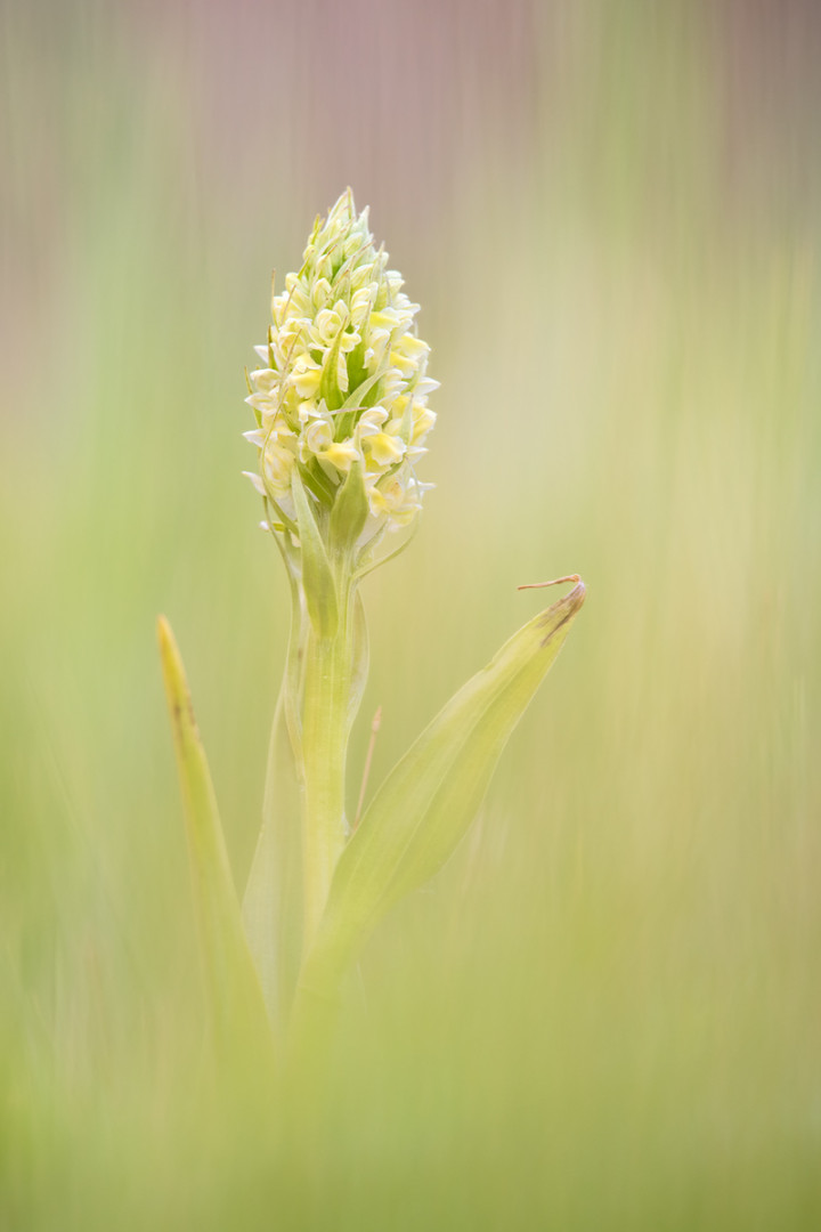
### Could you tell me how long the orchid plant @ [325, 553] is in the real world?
That's around 15.8 cm.

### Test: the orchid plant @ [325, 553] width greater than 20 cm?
No.

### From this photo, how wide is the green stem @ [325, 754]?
I'd estimate 0.8 cm.

